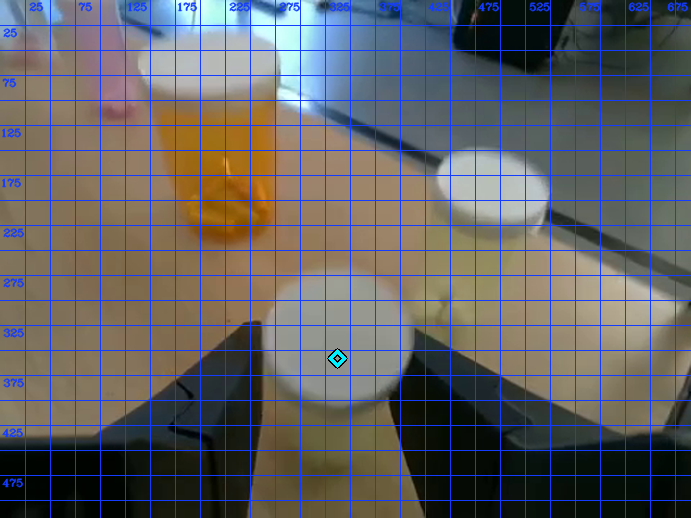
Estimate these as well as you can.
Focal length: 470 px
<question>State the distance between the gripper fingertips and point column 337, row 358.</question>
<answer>0.9 inches</answer>
